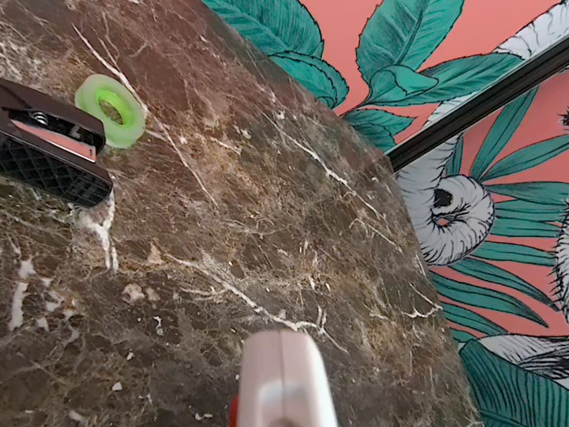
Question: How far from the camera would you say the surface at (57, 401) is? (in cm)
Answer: 23.1 centimeters

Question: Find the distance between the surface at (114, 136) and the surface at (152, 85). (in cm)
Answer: 9.5 centimeters

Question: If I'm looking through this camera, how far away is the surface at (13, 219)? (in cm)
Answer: 26.0 centimeters

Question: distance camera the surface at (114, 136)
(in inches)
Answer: 13.5 inches

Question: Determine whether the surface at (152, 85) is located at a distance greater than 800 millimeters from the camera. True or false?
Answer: False

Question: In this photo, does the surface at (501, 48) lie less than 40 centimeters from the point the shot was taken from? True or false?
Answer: False

